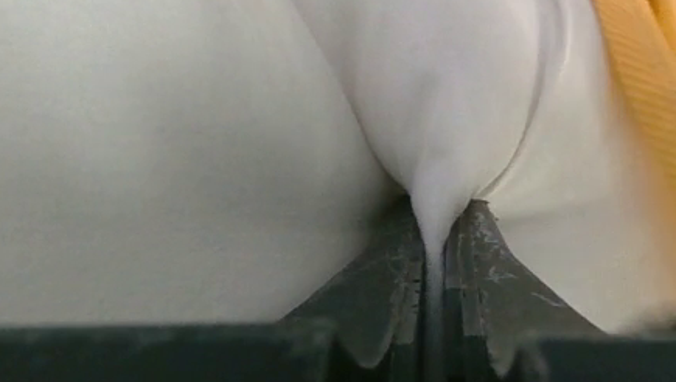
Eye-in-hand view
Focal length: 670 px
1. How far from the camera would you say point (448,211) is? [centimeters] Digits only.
12.2
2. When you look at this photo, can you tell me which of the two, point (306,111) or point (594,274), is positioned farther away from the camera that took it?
point (594,274)
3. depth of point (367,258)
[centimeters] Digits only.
10.5
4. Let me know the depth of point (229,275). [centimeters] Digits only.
12.0
